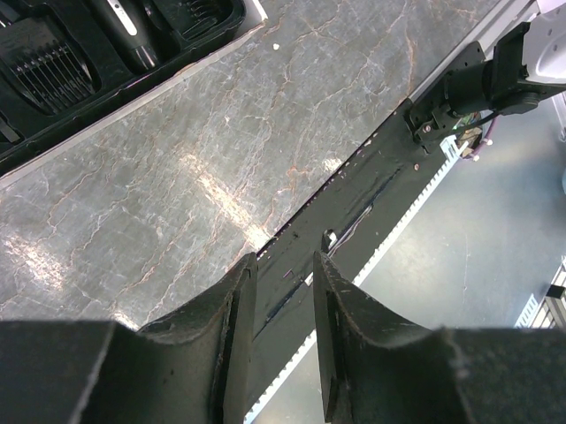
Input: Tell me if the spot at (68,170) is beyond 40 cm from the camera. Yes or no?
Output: No
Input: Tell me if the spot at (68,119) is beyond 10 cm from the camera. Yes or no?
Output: Yes
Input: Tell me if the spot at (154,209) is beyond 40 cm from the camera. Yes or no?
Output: No
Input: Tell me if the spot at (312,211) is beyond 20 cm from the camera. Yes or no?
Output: Yes
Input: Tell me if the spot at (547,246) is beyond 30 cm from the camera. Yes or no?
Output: Yes
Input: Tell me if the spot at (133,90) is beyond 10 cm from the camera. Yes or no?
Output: Yes
